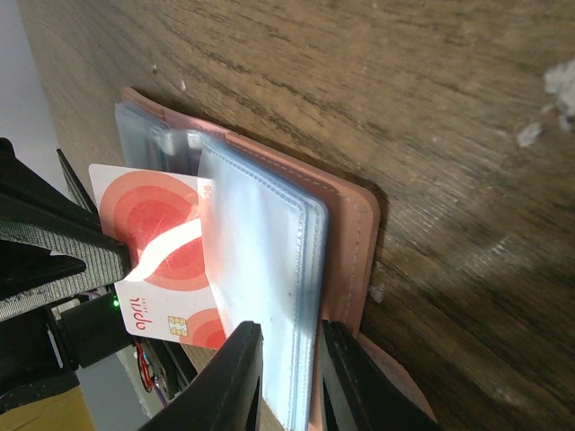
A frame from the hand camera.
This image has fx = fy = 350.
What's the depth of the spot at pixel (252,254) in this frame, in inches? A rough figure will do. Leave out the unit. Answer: 4
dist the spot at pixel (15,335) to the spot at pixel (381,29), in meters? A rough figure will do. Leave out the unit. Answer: 0.38
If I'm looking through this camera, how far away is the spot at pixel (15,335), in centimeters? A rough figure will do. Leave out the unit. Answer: 31
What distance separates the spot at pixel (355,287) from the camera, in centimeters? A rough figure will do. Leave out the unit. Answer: 8
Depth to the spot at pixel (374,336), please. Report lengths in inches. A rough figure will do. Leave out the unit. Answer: 4
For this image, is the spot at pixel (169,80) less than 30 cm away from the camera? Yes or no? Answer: Yes.
